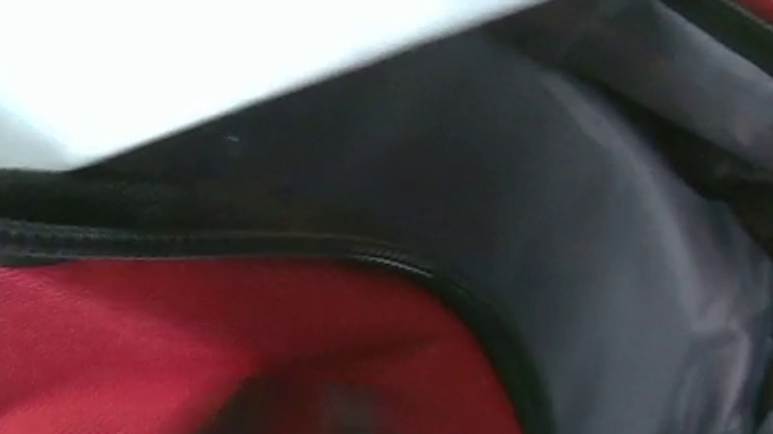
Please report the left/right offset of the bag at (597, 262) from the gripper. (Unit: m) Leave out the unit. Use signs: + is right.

+0.080

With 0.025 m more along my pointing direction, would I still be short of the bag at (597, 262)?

Yes

